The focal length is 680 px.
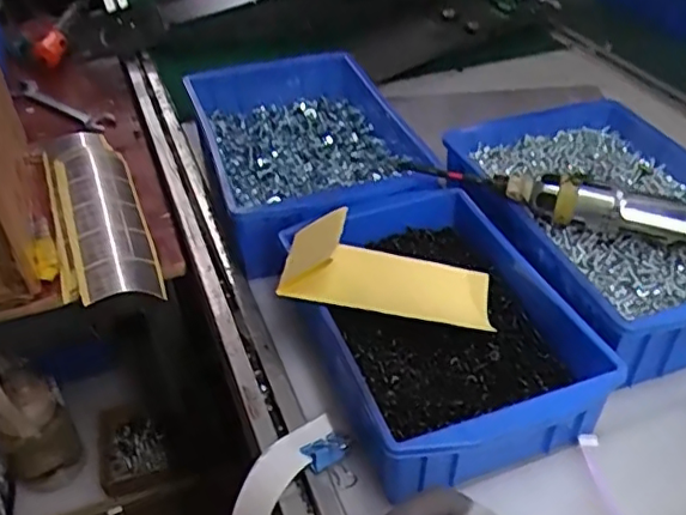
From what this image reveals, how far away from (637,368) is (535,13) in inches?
26.71

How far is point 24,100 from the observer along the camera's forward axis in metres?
0.82

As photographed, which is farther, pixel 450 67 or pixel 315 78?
pixel 450 67

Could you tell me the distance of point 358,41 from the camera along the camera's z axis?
0.96 metres

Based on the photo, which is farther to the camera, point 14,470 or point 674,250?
point 14,470

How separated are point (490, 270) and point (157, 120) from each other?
490 mm

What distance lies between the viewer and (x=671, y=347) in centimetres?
50.5

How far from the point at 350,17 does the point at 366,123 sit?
29.8cm

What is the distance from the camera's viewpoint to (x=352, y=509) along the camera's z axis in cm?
47.1

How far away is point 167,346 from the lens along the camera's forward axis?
1.13 m

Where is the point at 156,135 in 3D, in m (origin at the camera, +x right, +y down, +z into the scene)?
(-0.216, -0.141, 0.787)

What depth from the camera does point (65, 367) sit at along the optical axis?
110.1 cm

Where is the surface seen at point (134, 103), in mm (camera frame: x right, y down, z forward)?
(-274, -202, 893)

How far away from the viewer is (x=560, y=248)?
1.853 feet

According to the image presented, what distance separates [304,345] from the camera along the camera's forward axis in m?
0.55

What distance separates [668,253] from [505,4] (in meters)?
0.58

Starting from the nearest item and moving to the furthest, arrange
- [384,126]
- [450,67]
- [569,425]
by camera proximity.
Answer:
[569,425], [384,126], [450,67]

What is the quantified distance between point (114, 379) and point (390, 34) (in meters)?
0.74

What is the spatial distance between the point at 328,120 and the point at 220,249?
0.21 metres

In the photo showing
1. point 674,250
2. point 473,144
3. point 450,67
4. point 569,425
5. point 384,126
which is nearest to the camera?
point 569,425

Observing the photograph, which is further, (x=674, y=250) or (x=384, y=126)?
(x=384, y=126)

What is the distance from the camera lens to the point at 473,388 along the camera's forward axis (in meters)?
0.50

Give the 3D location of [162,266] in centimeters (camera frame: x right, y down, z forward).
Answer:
(-18.3, 0.9, 68.7)
